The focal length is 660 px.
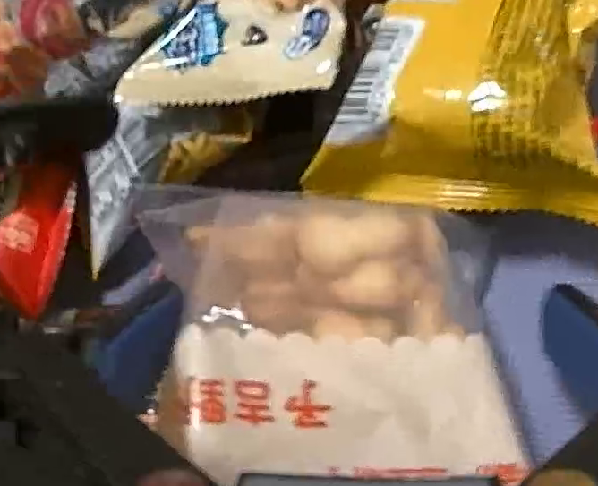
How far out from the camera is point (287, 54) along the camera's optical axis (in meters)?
0.190

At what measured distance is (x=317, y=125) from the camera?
202 millimetres

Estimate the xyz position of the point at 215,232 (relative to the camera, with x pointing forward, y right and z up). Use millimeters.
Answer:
(135, -17, 2)

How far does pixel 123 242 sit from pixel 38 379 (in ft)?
0.480

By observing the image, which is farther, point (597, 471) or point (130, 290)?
point (130, 290)

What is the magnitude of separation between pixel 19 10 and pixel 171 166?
0.071m

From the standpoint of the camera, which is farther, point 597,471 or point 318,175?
point 318,175

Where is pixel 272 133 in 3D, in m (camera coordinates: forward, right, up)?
(0.208, -0.008, 0.034)

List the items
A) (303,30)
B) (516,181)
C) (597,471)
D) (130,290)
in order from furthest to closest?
1. (130,290)
2. (303,30)
3. (516,181)
4. (597,471)

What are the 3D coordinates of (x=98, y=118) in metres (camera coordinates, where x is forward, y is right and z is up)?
(0.184, -0.058, 0.034)

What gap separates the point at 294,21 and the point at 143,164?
0.216 ft

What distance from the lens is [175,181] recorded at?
0.680 feet

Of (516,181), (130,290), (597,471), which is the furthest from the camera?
(130,290)

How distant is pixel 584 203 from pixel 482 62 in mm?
45

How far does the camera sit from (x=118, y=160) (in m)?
0.214

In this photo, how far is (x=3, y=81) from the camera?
0.200 m

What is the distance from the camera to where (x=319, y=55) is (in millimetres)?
188

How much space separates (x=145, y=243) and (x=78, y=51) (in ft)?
0.227

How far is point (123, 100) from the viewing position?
0.200 metres

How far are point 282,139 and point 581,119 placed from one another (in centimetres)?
9.2

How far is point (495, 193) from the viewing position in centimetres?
16.9

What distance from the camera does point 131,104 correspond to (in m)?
0.210
